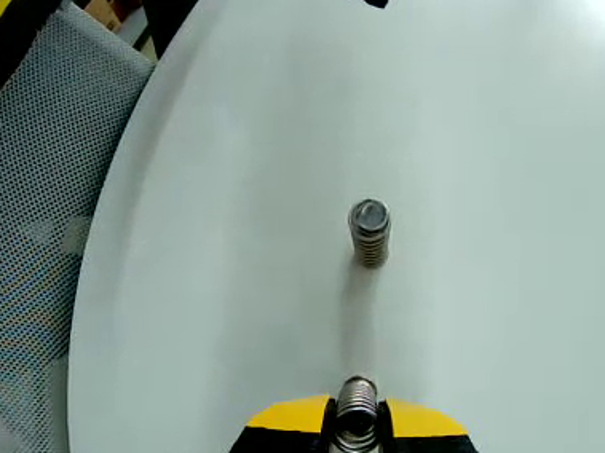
Prompt: Using depth, how far is point (524,129) from point (454,16)? I need it in centimetres. Leave out the unit.
Response: 12.0

Prompt: Next: point (489,212) or point (559,55), which is closer to the camera?
Response: point (489,212)

Prompt: Say the depth of point (524,129). I need it in centimetres. Leave out the unit.
Response: 17.7

Prompt: At what distance from the camera does point (530,174) appear? I need it in centimetres. Leave out the unit.
Response: 16.7

